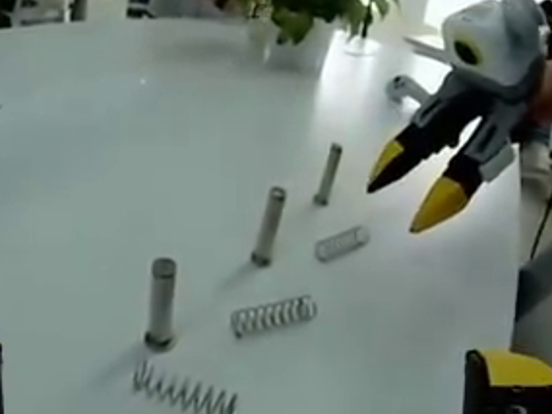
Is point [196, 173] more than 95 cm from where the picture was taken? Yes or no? no
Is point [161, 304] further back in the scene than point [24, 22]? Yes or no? no
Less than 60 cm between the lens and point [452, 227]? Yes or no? yes
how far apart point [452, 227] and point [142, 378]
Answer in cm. 32.5 cm
